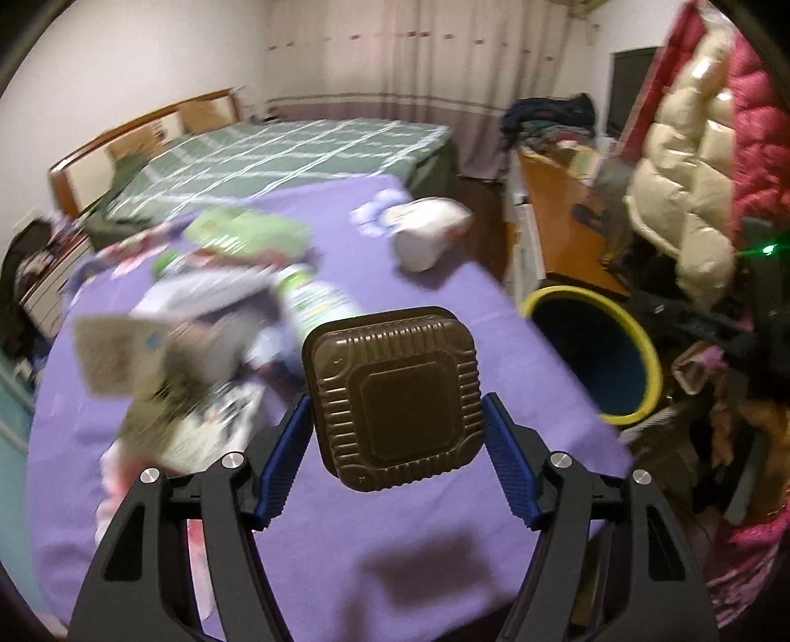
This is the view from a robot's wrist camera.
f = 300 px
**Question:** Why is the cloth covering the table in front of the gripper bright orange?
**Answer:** The cloth on the table is actually purple, not bright orange.

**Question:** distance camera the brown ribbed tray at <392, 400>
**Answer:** 9.7 cm

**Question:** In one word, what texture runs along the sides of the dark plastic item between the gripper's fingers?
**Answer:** Ribbed

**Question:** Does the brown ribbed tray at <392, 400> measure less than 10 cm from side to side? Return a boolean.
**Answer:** True

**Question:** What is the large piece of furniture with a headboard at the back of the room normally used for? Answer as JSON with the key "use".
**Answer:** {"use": "sleeping"}

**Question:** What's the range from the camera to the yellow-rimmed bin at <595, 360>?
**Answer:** 42.9 cm

